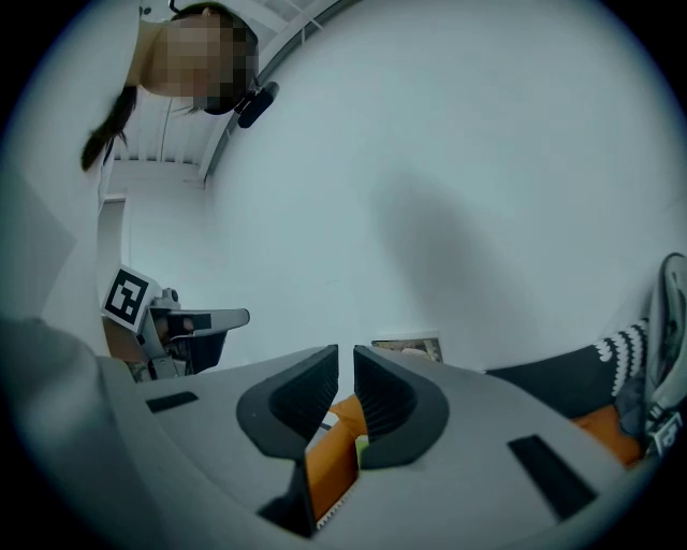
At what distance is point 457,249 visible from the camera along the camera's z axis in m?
0.365

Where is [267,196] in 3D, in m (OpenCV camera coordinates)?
(-0.442, -0.434, 0.830)

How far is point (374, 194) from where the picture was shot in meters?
0.478

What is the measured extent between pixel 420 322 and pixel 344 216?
1.409 feet

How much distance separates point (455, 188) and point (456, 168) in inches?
2.26

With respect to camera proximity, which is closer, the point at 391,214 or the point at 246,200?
the point at 391,214

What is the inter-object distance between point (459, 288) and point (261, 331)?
49.24 inches

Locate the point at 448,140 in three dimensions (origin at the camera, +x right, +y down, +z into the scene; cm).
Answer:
(28.1, -35.8, 32.4)

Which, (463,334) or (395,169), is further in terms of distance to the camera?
(395,169)

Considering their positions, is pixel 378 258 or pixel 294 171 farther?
pixel 294 171

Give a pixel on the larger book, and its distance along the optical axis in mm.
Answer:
(406,348), 449 mm

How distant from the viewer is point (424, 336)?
425 mm

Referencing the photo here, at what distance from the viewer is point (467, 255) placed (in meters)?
0.353

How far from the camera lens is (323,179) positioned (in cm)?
58.5

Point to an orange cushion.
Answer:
(327, 466)

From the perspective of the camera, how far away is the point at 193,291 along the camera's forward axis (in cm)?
139.7

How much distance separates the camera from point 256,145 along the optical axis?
88.8 cm

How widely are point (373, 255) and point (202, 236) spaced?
2122 mm

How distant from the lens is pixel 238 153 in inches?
42.22
